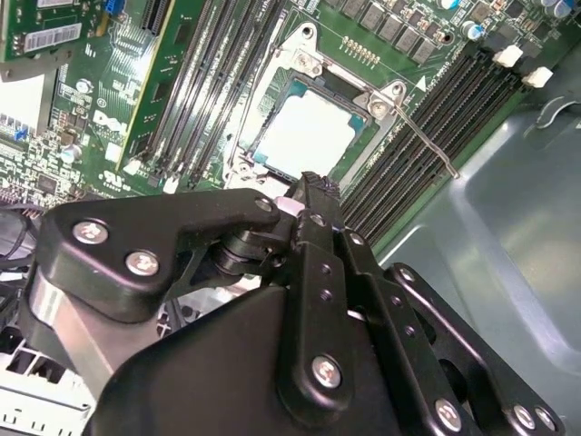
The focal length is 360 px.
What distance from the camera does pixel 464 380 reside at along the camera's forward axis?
95mm

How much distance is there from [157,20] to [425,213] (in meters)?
0.187

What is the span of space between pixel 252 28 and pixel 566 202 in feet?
0.537

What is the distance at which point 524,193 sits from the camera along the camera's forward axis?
0.577 feet

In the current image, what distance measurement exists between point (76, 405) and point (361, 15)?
0.972 ft

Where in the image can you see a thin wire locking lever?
(423, 135)

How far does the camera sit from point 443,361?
0.328 feet

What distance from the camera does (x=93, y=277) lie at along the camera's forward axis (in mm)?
63

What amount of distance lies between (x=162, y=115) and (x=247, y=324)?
0.161 metres

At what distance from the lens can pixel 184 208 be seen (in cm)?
9.1

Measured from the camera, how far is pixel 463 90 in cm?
18.9

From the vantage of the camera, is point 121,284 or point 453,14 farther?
point 453,14

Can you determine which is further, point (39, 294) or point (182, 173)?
point (182, 173)

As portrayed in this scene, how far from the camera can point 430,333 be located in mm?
104

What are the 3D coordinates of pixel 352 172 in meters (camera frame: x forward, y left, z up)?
(0.220, -0.039, 0.027)

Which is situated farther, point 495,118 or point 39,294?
point 495,118

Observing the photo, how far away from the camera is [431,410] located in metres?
0.065

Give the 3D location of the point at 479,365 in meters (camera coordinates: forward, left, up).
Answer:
(0.092, -0.049, -0.039)
